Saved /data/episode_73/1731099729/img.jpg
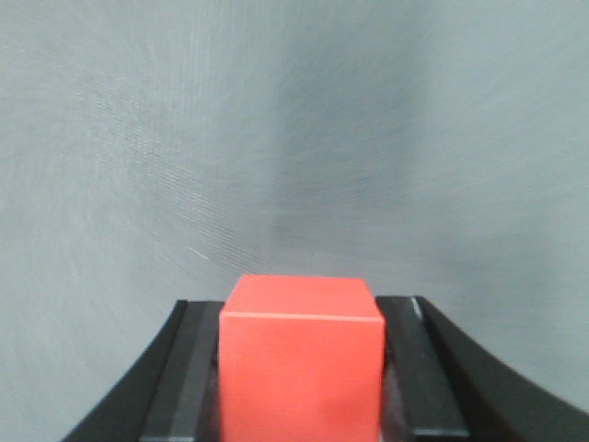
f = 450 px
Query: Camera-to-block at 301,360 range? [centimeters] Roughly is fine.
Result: About 10cm
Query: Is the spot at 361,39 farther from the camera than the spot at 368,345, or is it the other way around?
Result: The spot at 361,39
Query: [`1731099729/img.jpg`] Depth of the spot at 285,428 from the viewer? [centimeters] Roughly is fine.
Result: About 10cm
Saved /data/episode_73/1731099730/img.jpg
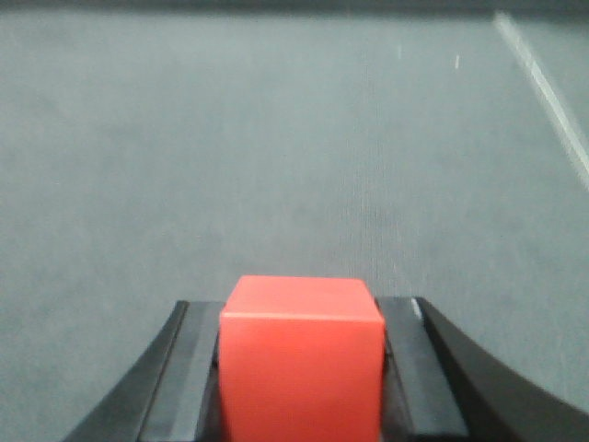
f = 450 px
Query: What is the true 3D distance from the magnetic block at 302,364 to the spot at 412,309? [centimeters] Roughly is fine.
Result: About 3cm
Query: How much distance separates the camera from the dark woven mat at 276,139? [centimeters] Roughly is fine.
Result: About 58cm
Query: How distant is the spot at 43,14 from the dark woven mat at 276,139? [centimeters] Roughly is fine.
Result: About 68cm
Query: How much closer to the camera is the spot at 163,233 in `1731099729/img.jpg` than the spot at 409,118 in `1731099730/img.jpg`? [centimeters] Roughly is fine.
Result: 42cm
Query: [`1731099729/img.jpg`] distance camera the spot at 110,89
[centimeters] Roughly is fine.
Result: About 20cm
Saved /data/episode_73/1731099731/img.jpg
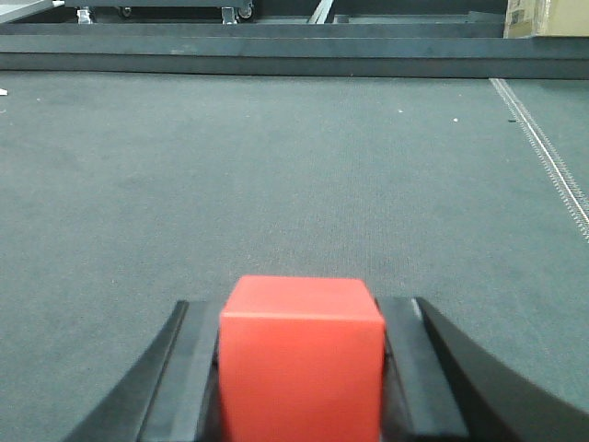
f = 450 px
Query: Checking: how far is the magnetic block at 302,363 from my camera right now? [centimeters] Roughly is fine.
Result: About 9cm
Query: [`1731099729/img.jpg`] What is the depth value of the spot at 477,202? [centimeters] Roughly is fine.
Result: About 19cm
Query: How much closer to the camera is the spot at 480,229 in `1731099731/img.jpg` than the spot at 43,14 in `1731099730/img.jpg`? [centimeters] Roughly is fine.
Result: 42cm
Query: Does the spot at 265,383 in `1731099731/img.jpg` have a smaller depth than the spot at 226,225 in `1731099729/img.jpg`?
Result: Yes
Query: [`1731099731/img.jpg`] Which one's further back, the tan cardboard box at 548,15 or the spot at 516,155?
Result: The tan cardboard box at 548,15
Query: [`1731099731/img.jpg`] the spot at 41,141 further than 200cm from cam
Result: No
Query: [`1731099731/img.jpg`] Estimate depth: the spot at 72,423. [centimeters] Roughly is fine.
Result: About 34cm
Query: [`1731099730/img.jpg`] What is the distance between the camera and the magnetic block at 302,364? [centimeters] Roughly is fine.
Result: About 9cm
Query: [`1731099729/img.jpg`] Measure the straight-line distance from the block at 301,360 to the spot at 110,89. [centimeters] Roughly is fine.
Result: About 15cm
